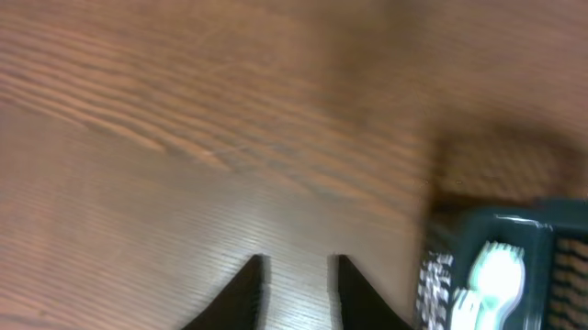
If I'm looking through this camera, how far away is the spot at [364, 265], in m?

Roughly 0.260 m

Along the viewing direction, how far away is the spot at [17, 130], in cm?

Roughly 26.9 cm

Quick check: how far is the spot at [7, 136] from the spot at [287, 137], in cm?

Roughly 25.5 cm

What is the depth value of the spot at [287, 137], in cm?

Roughly 25.9 cm

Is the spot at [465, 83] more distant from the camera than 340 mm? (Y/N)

N

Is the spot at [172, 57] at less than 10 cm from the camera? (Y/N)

N

